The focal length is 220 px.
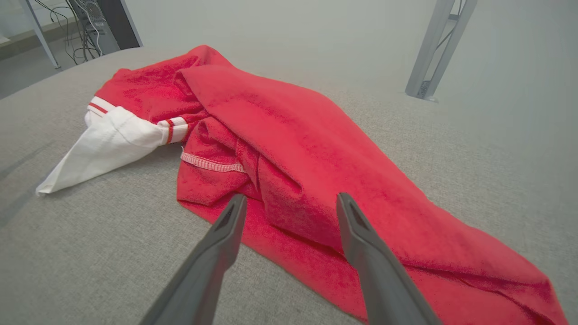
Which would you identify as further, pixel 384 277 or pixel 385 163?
pixel 385 163

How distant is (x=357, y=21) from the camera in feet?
1.703

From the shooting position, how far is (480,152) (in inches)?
8.91

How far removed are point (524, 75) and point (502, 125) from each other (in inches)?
13.03

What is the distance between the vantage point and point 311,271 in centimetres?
14.3

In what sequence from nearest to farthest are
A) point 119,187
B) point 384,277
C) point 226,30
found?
point 384,277 → point 119,187 → point 226,30

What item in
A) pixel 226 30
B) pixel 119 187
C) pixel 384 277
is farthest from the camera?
pixel 226 30

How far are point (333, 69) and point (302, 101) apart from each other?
514mm

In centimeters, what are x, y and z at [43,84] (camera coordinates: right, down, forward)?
(-43.5, -17.2, 37.1)

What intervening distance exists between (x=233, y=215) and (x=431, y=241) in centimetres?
10.8

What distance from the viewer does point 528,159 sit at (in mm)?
223

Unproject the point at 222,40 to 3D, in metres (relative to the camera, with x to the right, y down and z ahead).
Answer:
(-0.210, -0.449, 0.704)

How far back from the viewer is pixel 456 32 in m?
0.459

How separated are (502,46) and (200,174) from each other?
2.091 feet

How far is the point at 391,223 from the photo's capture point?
0.125 meters

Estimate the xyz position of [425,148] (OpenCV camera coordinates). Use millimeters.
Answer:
(140, -33, 227)

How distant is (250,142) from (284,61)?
24.36 inches

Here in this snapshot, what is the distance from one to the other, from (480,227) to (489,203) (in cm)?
3.1

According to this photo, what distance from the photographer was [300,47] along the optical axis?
61.7cm

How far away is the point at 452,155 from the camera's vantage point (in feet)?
0.725

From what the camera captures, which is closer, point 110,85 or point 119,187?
point 119,187

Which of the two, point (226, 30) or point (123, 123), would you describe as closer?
point (123, 123)

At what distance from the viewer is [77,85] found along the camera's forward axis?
34.9cm
